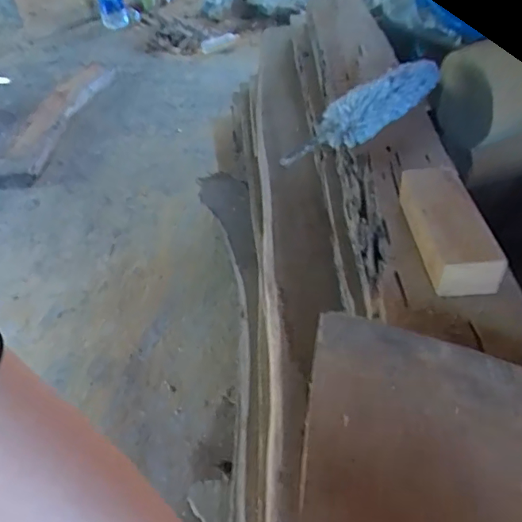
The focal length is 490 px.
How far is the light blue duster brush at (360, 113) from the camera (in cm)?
69.4
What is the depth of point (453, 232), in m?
0.47
